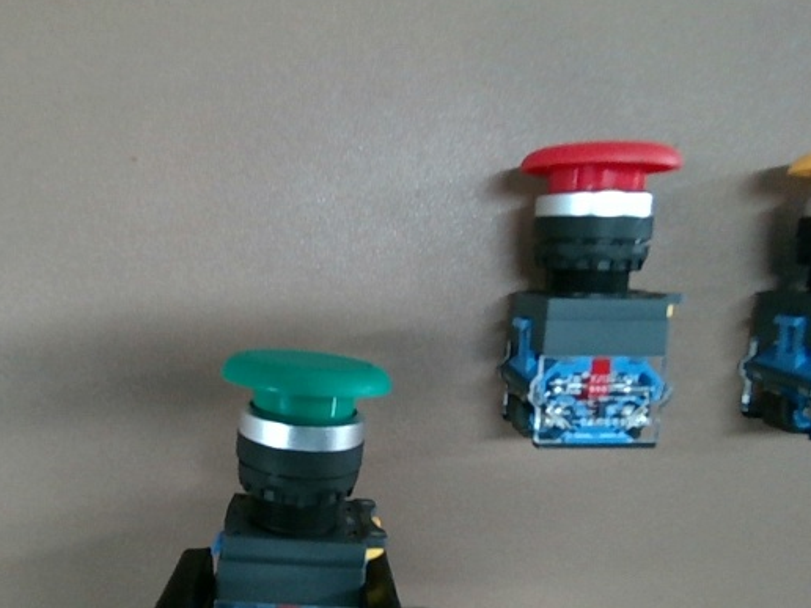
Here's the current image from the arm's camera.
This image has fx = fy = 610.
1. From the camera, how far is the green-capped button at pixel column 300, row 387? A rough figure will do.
13 cm.
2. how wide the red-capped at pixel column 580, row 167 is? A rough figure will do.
1 cm.
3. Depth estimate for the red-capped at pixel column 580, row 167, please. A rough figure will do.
15 cm.
